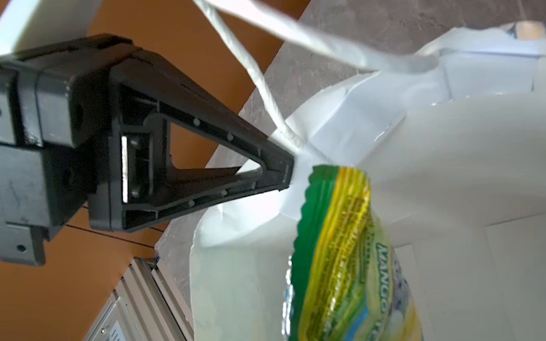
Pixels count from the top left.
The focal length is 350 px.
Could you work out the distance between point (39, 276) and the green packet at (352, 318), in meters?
~0.653 m
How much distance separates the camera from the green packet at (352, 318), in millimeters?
~94 mm
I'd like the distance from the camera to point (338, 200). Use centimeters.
~9.9 cm
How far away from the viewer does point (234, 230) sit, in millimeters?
~201 mm
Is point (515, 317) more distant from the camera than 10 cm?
yep
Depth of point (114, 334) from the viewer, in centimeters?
~63.3 cm
